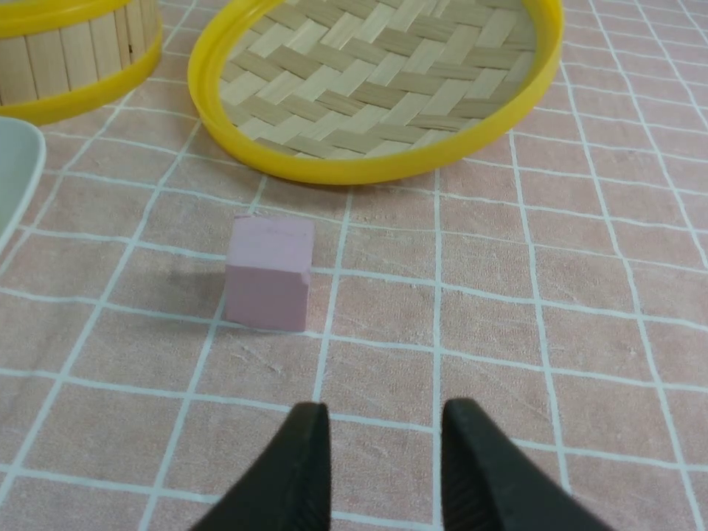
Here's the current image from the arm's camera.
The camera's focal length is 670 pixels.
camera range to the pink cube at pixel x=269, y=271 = 0.265 m
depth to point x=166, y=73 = 0.448 m
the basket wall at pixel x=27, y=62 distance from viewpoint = 0.362 m
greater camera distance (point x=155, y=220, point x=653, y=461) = point x=155, y=220
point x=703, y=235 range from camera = 0.373 m
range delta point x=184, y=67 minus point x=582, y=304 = 0.138 m
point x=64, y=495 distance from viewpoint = 0.223 m
